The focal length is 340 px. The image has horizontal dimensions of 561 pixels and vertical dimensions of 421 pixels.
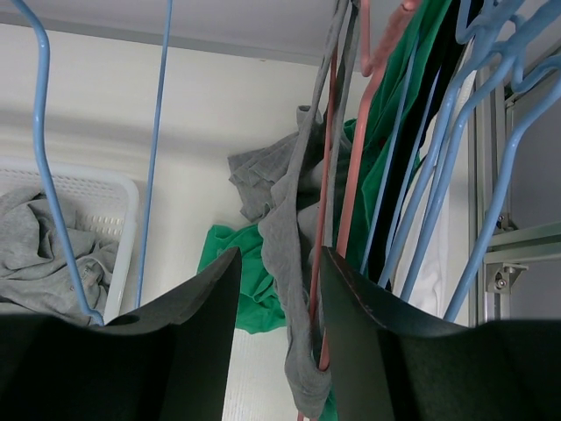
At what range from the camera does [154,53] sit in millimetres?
600

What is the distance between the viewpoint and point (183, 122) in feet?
1.88

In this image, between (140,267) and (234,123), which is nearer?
(140,267)

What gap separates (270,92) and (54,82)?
1.222 feet

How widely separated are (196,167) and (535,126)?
22.08 inches

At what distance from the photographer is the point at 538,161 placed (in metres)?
0.54

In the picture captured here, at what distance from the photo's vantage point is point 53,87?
0.58m

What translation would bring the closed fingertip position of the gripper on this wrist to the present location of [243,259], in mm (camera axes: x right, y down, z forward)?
(-52, 44, 331)

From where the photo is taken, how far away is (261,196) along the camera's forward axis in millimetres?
531

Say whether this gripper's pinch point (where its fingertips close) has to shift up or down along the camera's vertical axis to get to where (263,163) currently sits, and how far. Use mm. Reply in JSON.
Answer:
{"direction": "up", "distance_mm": 98}

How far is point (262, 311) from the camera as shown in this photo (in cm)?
47.1

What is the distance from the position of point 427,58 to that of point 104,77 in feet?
1.82

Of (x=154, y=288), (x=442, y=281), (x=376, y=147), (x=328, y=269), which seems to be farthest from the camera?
(x=154, y=288)

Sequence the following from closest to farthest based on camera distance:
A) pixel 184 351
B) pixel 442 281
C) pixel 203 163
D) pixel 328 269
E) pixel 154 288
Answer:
pixel 184 351 < pixel 328 269 < pixel 442 281 < pixel 154 288 < pixel 203 163

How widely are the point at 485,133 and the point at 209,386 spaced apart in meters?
0.61

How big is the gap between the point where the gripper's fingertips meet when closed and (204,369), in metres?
0.07

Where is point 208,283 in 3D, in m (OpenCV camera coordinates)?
(-0.022, 0.020, 0.100)

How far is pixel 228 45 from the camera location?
24.14 inches

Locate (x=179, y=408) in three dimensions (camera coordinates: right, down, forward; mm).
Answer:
(-21, 39, 69)

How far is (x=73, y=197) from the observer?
1.678 ft

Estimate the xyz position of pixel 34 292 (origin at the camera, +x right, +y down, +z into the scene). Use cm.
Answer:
(-32.2, 10.1, 44.2)

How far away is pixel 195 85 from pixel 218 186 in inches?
7.39

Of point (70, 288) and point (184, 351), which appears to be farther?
point (70, 288)

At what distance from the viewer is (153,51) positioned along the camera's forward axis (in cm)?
60.2

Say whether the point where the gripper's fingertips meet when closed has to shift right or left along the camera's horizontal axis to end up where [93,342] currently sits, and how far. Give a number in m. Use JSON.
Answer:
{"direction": "left", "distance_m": 0.021}

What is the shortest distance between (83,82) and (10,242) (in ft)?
1.01

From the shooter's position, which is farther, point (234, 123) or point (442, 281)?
point (234, 123)
